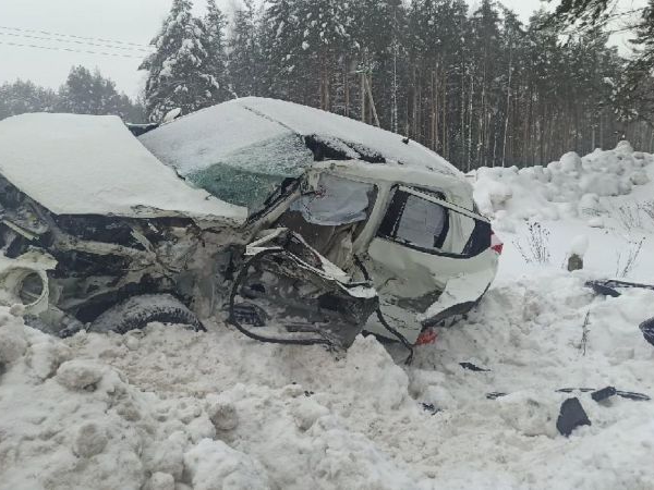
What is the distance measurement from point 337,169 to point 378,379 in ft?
4.88

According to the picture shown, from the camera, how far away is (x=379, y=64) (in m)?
31.0

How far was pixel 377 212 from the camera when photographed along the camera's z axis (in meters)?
3.92

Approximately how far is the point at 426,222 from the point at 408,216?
0.39 m

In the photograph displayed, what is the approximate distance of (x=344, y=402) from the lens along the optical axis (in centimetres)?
293

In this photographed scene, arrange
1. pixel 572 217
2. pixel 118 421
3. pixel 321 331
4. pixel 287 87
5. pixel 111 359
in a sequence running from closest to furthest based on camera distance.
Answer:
pixel 118 421 → pixel 111 359 → pixel 321 331 → pixel 572 217 → pixel 287 87

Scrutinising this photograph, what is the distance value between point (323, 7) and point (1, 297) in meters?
26.6

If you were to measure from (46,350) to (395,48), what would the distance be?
3225 centimetres

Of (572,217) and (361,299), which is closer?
(361,299)

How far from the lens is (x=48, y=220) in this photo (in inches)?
119

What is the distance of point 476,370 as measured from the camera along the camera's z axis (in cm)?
411

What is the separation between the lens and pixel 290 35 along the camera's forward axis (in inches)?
1074

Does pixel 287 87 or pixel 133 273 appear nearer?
pixel 133 273

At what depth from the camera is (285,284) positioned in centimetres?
346

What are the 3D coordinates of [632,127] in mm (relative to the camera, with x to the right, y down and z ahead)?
(32715, -12539, 55362)

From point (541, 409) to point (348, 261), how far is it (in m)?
1.61

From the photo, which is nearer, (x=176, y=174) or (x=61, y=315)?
(x=61, y=315)

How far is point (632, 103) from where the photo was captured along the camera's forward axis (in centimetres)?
1356

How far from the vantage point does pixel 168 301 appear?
10.4 ft

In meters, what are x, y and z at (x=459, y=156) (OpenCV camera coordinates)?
(9.17, -6.15, 35.68)

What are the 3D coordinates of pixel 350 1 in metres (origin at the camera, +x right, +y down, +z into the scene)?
(1.32, -13.70, 28.89)

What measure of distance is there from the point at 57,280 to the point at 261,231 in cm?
124

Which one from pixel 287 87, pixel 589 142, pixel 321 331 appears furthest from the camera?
pixel 589 142
